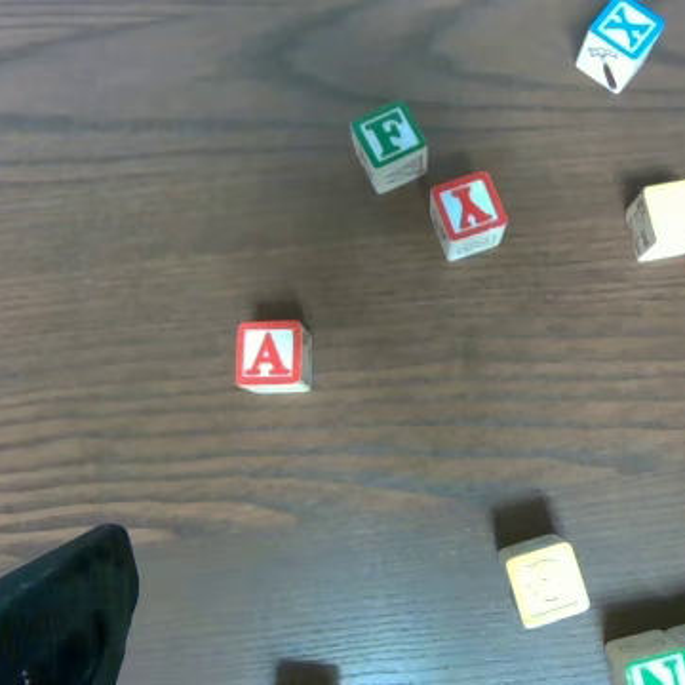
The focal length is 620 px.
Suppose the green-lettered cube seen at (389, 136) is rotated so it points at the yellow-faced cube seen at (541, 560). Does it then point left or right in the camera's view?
Right
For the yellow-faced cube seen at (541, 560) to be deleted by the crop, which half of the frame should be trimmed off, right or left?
Right
